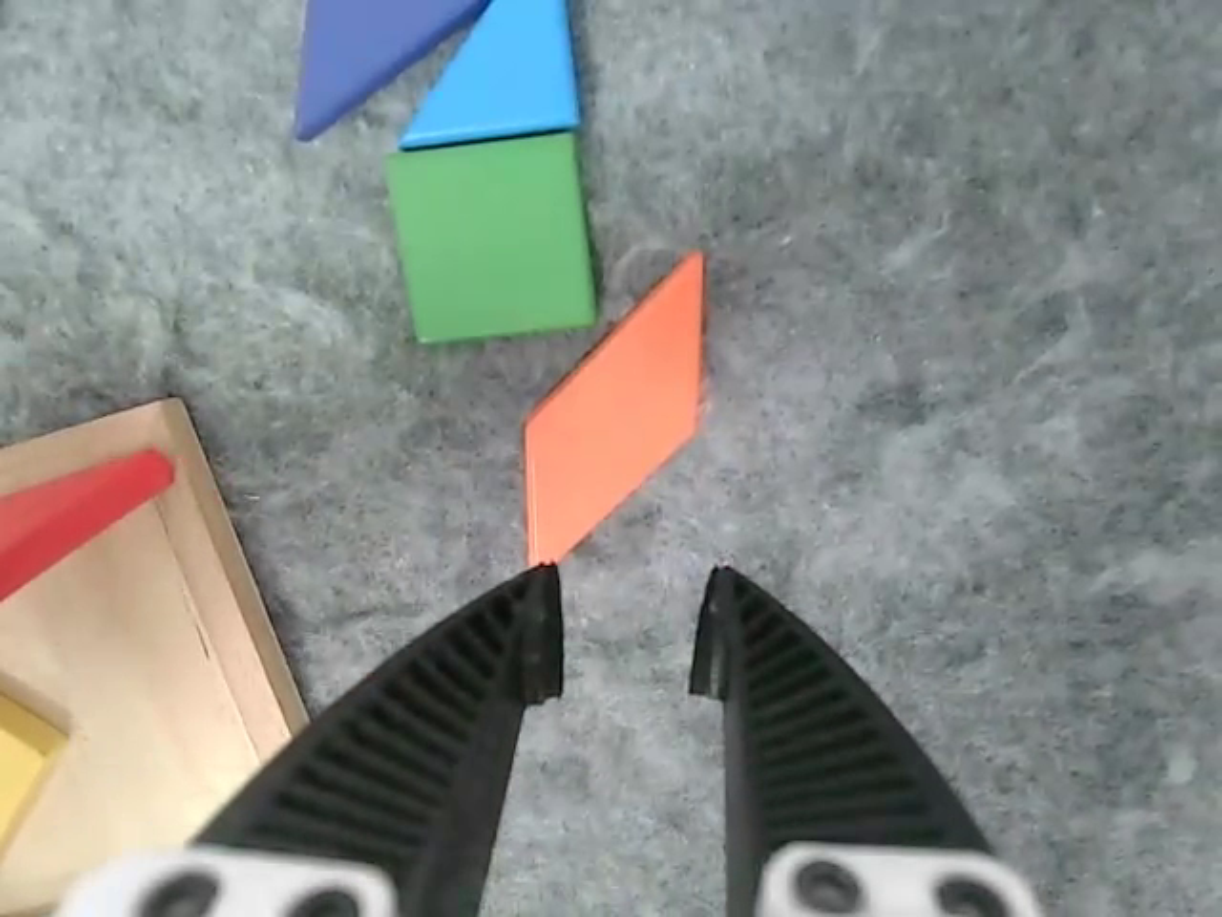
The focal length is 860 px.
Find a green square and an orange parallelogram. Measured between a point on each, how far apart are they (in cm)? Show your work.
Green square: at (493, 237), depth ≈ 16.5 cm
Orange parallelogram: at (617, 407), depth ≈ 17.2 cm
Difference in the image plane ≈ 4.0 cm
Depth difference = 17.2 − 16.5 = 0.7 cm
Total distance = √(difference in the image plane² + depth difference²) = √(4.0² + 0.7²) = 4.1 cm
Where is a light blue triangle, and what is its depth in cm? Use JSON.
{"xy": [505, 79], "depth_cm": 15.9}
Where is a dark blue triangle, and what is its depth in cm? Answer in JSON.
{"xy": [365, 48], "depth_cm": 15.9}
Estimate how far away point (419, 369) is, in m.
0.180
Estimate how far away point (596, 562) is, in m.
0.190
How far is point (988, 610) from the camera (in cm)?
18.7
